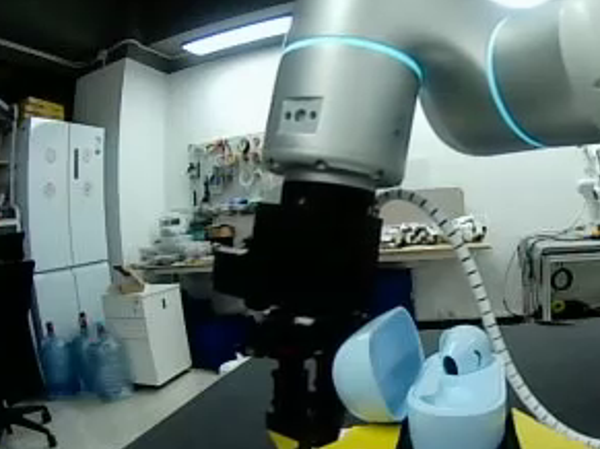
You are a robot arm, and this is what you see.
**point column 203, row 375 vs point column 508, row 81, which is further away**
point column 203, row 375

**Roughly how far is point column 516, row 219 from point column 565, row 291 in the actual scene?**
about 0.63 meters

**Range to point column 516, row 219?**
about 2.77 meters

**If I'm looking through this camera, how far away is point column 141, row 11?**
about 3.55 meters

